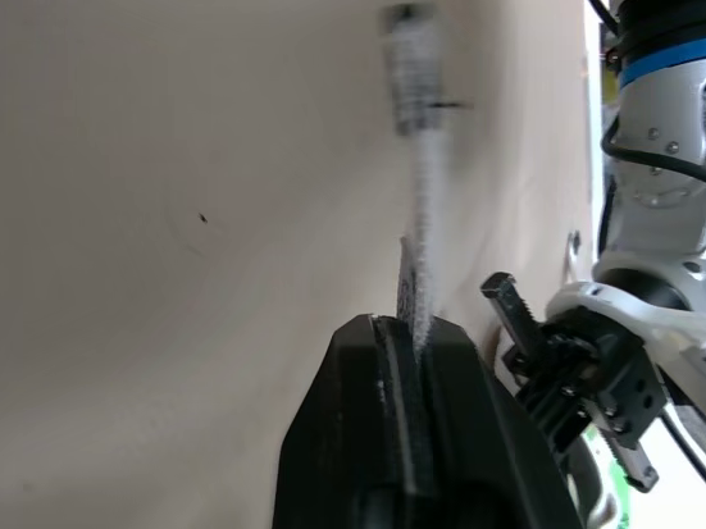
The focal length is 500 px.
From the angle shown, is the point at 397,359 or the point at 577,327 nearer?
the point at 397,359

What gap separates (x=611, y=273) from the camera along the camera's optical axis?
0.243m

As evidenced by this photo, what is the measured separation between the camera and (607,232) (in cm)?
26.6

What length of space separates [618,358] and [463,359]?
16.9cm

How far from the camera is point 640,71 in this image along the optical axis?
23.9 centimetres

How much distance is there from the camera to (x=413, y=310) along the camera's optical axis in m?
0.078

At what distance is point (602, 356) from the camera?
20.9 centimetres

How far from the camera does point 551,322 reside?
0.231 m

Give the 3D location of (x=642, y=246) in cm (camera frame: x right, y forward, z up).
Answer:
(13.9, 24.0, 0.9)

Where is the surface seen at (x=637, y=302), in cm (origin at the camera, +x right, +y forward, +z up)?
(12.3, 21.5, -1.7)

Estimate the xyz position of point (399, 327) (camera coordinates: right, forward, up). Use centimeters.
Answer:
(0.7, 7.8, -1.0)

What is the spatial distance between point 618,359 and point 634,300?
0.028 meters

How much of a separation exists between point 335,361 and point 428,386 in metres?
0.013

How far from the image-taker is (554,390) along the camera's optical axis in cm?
21.7

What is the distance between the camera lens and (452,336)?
75mm

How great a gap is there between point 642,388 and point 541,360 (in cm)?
4.1

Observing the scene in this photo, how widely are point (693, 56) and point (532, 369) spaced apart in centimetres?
15.4

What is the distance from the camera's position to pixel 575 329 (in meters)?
0.218
